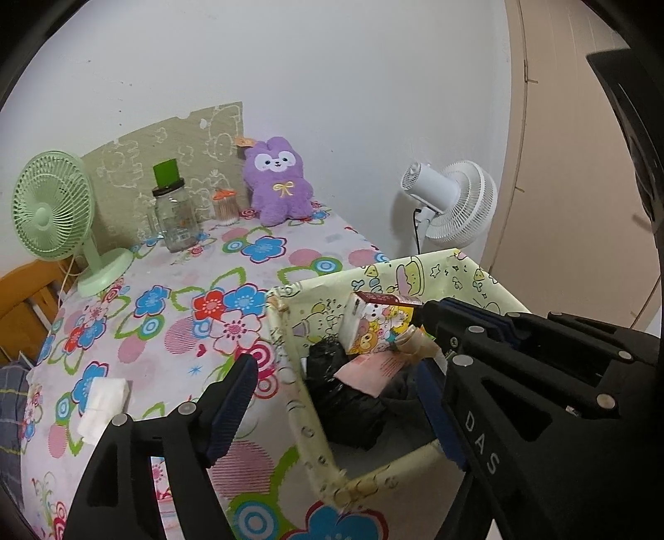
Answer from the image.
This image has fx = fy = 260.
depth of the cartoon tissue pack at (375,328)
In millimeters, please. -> 212 millimeters
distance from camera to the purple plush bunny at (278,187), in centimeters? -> 49 centimeters
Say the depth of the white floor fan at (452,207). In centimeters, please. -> 64 centimeters
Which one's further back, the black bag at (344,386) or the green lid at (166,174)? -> the green lid
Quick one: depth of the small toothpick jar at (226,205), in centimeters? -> 51 centimeters
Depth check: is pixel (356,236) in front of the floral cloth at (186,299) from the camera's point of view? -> nope
